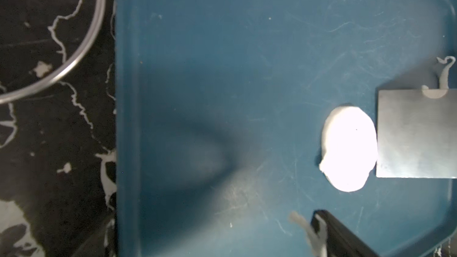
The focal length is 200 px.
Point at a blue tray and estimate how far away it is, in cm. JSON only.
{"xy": [270, 24], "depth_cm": 12.7}
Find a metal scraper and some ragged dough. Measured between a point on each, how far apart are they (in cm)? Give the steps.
Metal scraper: at (446, 134), depth ≈ 16.7 cm
Ragged dough: at (349, 133), depth ≈ 15.6 cm
Offset across the image ≈ 8.8 cm
Depth offset = 16.7 − 15.6 = 1.1 cm
Distance = √(offset across the image² + depth offset²) = √(8.8² + 1.1²) = 8.9 cm
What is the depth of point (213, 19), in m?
0.113
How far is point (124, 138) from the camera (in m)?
0.095
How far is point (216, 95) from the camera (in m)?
0.114
